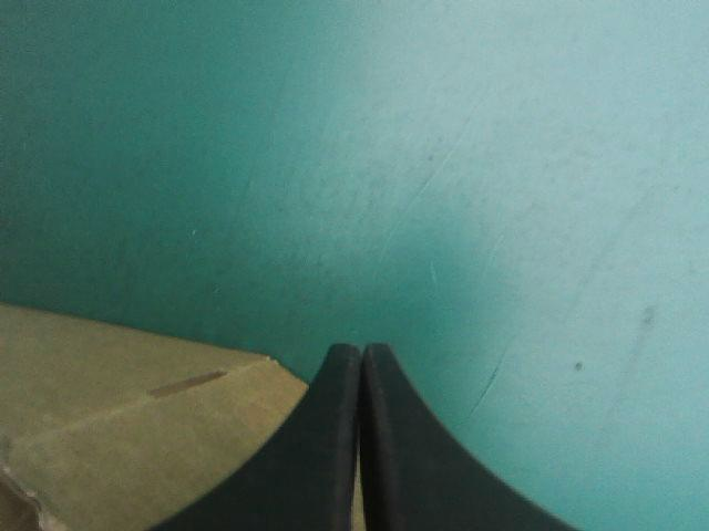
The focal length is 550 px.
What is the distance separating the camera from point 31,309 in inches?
11.34

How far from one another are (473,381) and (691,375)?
0.093 metres

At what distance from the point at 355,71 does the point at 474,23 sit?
5.8cm

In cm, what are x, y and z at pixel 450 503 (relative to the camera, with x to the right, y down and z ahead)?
(1.1, 3.1, 6.5)

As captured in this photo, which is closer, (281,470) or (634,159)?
(281,470)

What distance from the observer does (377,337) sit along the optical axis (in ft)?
0.866

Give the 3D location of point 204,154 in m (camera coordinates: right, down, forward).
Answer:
(-0.074, -0.043, 0.273)

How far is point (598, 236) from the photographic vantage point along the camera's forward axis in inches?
9.70

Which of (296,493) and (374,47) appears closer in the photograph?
(296,493)

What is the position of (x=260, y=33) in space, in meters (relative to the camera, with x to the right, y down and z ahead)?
(-0.045, -0.100, 0.267)

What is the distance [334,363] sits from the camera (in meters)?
0.107

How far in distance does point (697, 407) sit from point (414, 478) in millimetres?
227

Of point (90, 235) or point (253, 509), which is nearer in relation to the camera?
point (253, 509)

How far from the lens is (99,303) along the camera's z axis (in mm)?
284

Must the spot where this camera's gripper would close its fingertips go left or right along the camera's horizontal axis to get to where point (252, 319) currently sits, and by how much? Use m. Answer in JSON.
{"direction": "left", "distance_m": 0.052}

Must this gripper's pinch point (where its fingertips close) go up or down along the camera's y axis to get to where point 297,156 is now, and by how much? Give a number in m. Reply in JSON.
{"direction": "up", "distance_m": 0.073}

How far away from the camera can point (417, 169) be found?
0.258 meters

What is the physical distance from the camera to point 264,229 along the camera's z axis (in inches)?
10.64

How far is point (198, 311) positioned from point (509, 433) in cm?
16.1

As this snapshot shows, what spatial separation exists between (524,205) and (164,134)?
179 millimetres

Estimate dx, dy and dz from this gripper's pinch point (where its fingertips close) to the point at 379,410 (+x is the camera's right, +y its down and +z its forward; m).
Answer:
(0.003, -0.004, -0.032)

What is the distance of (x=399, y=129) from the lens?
25.9 cm

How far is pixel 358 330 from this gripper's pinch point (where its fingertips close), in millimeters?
143

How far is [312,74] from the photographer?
0.264 metres

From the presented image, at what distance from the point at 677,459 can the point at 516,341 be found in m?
0.085
